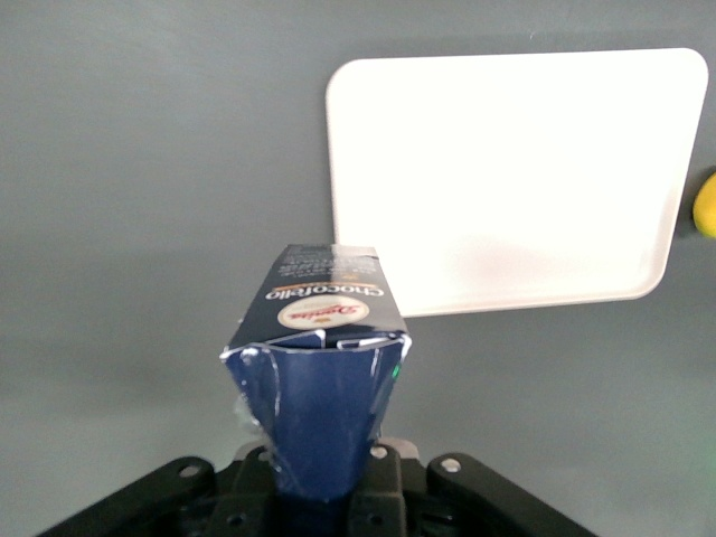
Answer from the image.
What's the range from the camera to pixel (516, 493)?

3.8 inches

What is the Euclidean distance between pixel (197, 490) and pixel (516, 493)?

2.9 inches

Distance, pixel (267, 366) to pixel (427, 509)?

2.2 inches

depth of pixel (197, 490)

4.1 inches

Between pixel (369, 376) and pixel (248, 321), what's the distance?

1.2 inches

i need the depth for pixel (427, 509)

4.1 inches

Check whether the distance from the camera to pixel (248, 321) is below 8 inches. Return a boolean.

true

